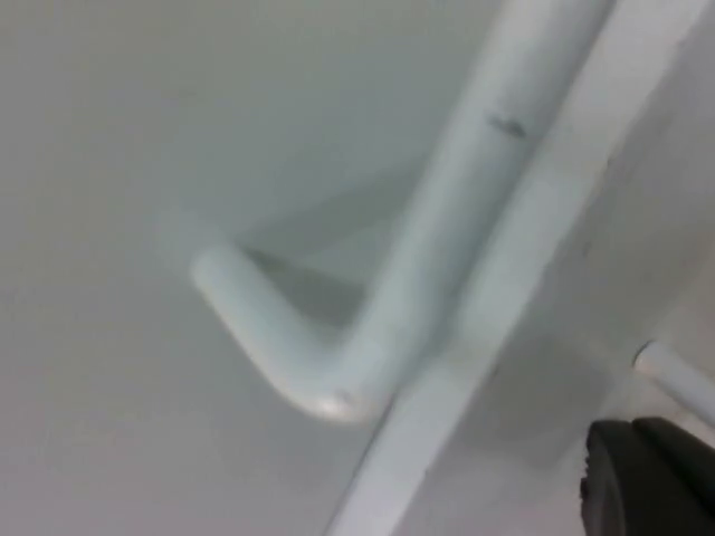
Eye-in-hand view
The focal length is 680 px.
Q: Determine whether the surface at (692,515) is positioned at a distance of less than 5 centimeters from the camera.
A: No
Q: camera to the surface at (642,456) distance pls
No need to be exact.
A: Looking through the camera, the surface at (642,456) is about 10 centimeters away.
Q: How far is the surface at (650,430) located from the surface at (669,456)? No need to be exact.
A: The distance separating the surface at (650,430) and the surface at (669,456) is roughly 1 centimeter.
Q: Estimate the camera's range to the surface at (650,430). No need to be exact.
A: Along the camera's viewing axis, the surface at (650,430) is 11 centimeters out.
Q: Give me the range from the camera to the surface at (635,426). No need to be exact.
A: From the viewpoint of this photo, the surface at (635,426) is 11 centimeters away.
